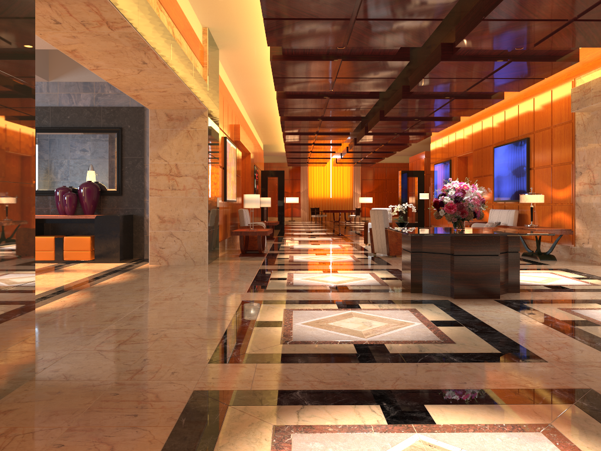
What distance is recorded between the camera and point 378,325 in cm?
459

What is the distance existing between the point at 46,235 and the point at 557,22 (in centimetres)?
938

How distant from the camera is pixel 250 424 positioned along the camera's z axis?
99.0 inches

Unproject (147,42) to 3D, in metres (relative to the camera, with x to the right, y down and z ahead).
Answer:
(-1.59, -1.68, 5.38)

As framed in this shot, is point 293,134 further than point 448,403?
Yes

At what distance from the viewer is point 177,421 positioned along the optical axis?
8.36 feet

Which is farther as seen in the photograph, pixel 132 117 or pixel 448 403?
pixel 132 117

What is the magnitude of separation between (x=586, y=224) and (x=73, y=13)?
9.06 m

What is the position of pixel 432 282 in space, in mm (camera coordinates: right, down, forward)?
(1559, 923, 6153)

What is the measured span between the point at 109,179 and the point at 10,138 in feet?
24.7

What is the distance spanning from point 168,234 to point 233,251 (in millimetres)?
2769

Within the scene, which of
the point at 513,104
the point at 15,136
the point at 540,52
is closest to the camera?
the point at 15,136

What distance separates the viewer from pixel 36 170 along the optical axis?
33.3ft

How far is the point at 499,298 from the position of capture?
5.86 m

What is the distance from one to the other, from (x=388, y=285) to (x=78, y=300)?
3.76 meters

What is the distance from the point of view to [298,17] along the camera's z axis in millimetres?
6180

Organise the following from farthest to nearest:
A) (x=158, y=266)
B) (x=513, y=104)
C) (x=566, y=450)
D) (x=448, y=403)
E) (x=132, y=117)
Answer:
(x=513, y=104)
(x=132, y=117)
(x=158, y=266)
(x=448, y=403)
(x=566, y=450)

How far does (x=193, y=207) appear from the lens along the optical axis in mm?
9154

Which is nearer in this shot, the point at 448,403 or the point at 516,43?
the point at 448,403

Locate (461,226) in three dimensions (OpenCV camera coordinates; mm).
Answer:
(1994, 269, 6460)

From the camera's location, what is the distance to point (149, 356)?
3638 millimetres

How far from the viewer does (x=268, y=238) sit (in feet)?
51.7

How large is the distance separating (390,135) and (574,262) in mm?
8151
